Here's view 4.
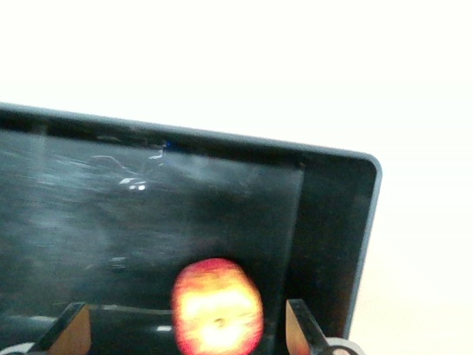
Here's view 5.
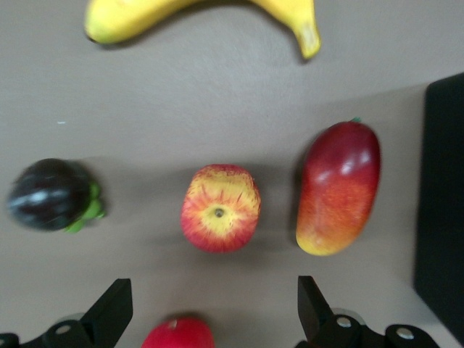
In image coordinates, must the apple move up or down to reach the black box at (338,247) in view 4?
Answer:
up
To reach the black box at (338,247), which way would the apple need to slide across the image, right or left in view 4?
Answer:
right
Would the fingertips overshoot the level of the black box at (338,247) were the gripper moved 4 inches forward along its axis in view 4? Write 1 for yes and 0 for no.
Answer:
1
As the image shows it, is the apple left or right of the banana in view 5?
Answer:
right
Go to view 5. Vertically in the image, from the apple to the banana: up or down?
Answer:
up
